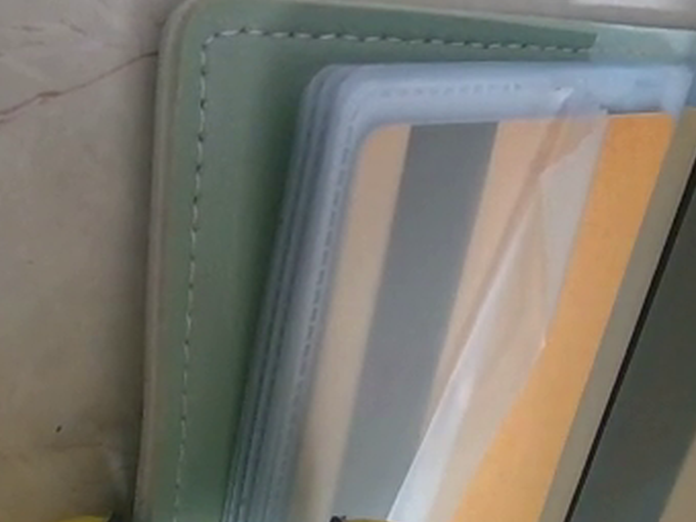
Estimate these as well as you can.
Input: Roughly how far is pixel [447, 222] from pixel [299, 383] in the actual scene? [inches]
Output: 0.9in
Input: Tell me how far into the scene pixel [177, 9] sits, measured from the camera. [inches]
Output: 2.8in
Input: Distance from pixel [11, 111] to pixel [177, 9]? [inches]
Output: 0.7in
